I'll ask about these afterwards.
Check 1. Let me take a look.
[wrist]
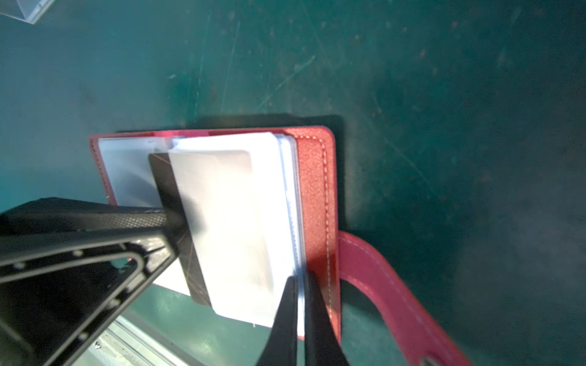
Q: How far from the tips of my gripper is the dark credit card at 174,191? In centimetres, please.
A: approximately 7.7 cm
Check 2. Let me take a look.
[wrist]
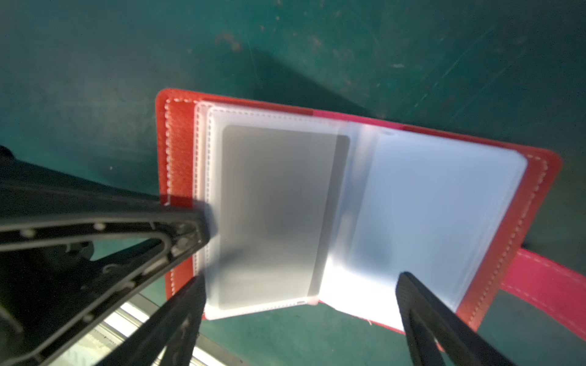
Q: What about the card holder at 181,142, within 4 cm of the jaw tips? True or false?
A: false
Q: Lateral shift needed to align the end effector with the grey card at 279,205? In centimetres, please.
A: left 0.6 cm
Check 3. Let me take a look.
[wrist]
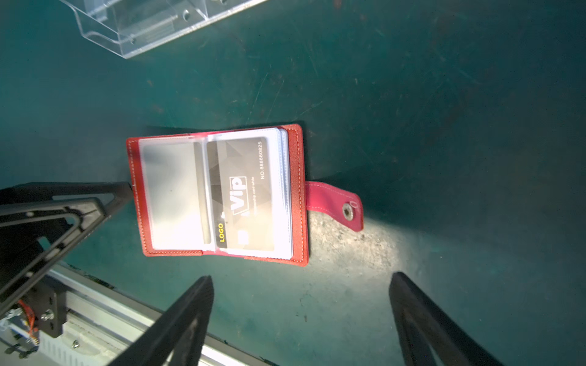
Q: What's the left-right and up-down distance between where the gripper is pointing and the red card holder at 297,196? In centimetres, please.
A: right 0.3 cm, then up 0.3 cm
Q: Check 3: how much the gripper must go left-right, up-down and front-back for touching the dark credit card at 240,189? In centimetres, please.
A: left 4.4 cm, then up 0.2 cm, then forward 8.6 cm
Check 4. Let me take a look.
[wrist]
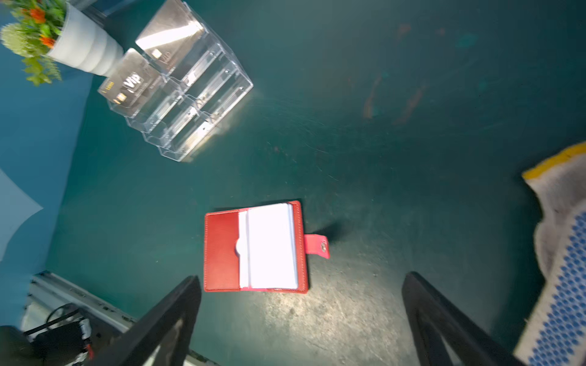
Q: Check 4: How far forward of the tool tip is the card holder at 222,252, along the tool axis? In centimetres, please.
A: approximately 16.3 cm
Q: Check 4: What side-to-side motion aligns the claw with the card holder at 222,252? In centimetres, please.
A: left 10.6 cm
